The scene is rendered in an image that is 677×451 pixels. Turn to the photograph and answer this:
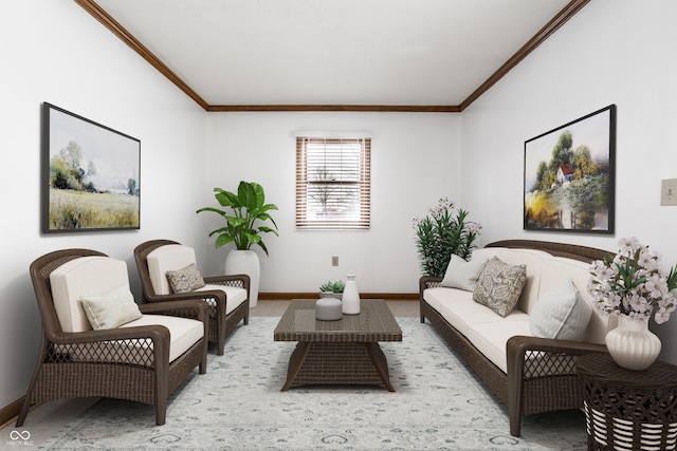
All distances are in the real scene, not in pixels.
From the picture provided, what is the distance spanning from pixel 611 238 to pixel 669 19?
131cm

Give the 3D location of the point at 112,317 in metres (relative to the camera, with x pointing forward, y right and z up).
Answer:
(2.63, -1.41, -0.57)

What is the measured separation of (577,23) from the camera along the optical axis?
3186 mm

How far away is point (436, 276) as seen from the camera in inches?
194

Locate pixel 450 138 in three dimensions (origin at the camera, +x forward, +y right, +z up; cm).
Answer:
(619, 164, 127)

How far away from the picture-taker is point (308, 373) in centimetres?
292

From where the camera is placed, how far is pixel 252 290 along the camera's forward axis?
18.2 feet

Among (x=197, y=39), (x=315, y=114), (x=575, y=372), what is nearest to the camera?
(x=575, y=372)

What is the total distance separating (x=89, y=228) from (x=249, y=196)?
8.18 feet

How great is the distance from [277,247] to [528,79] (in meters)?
3.86

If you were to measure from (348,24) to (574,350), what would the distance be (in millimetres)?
2922

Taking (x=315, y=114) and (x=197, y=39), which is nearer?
(x=197, y=39)

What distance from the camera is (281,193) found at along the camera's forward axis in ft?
20.2

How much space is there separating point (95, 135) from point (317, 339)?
2.34 m

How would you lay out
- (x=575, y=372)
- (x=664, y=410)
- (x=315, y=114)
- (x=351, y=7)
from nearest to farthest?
1. (x=664, y=410)
2. (x=575, y=372)
3. (x=351, y=7)
4. (x=315, y=114)

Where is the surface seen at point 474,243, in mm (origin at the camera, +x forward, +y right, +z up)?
(5578, 1800, -238)

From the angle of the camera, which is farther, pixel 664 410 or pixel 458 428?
pixel 458 428

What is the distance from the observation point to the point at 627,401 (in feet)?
5.93

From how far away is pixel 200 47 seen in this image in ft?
13.2

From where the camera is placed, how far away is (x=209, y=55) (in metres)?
4.23

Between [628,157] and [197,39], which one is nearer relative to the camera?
[628,157]

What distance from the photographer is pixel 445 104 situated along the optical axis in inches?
236

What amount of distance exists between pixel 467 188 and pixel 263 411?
435cm
